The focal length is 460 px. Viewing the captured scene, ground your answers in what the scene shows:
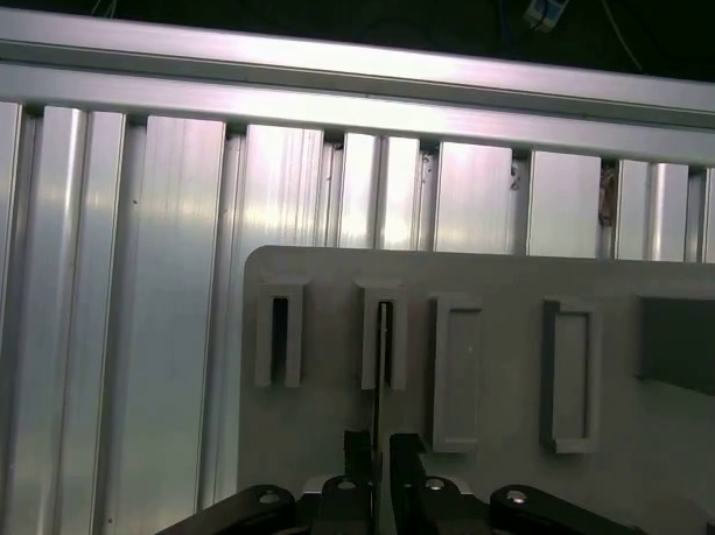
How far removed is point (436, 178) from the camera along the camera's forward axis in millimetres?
195

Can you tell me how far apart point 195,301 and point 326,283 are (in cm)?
5.3

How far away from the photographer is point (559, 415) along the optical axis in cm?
17.7

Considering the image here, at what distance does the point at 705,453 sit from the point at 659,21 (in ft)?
4.125

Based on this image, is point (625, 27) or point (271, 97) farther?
point (625, 27)

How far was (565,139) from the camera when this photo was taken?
199 millimetres

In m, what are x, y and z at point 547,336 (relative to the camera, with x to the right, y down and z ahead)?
(0.075, 0.027, 0.183)

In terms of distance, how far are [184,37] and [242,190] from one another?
0.066 meters

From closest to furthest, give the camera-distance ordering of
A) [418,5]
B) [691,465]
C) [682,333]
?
[682,333] < [691,465] < [418,5]

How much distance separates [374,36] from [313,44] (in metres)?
0.942

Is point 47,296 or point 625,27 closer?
point 47,296

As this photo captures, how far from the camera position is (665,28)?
43.27 inches

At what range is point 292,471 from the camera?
177 millimetres

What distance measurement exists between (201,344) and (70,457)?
68mm

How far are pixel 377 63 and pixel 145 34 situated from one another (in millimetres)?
94

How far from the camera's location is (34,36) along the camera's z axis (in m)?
0.180

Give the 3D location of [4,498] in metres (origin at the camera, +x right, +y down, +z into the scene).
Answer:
(-0.138, 0.090, 0.175)

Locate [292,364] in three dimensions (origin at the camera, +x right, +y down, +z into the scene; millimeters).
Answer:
(-22, 33, 157)

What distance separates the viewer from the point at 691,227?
205 millimetres

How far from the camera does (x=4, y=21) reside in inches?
7.03

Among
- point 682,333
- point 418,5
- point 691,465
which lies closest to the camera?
point 682,333

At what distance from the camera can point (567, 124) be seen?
199mm

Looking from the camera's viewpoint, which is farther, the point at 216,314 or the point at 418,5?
the point at 418,5
